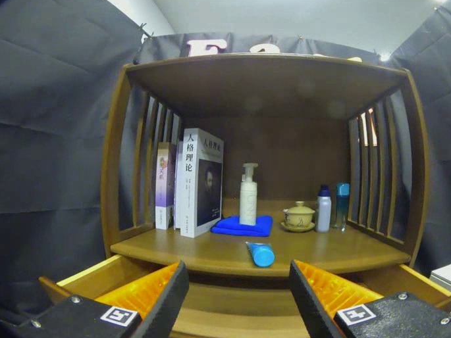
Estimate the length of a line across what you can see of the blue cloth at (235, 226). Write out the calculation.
Physical span ≈ 13.7 cm
Edge pixels: (214, 226), (271, 226)
Span in the image = 271 - 214 = 57 px
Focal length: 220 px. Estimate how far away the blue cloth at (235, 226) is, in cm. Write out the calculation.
Distance = focal length * physical span / span in the image = 220 * 13.7 / 57 = 52.9 cm
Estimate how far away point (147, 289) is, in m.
0.10
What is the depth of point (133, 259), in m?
0.34
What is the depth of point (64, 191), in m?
0.70
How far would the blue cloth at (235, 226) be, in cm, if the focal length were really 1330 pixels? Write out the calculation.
Distance = focal length * physical span / span in the image = 1330 * 13.7 / 57 = 319.7 cm
